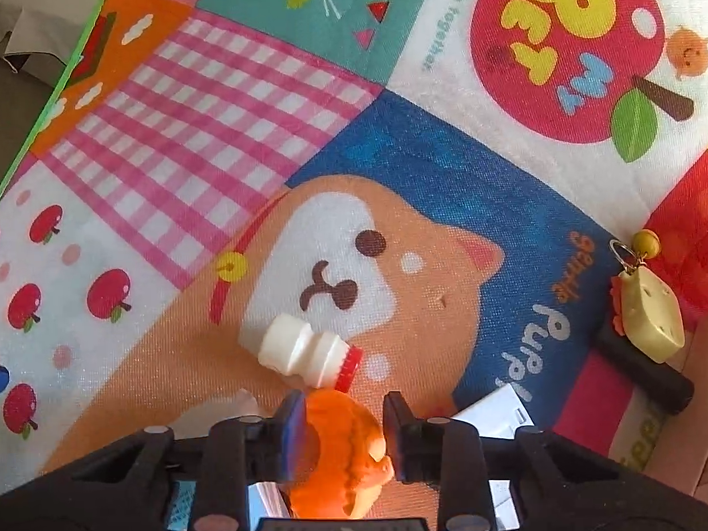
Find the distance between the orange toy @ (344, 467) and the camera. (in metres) I'd say 0.131 metres.
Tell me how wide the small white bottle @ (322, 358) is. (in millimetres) Around 21 millimetres, I'd say.
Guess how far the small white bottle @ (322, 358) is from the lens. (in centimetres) The small white bottle @ (322, 358) sits about 18.0 centimetres away.
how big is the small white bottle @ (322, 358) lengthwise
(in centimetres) I make the small white bottle @ (322, 358) about 4.3 centimetres.
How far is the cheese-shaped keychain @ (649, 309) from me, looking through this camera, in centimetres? Looks like 18.0 centimetres.
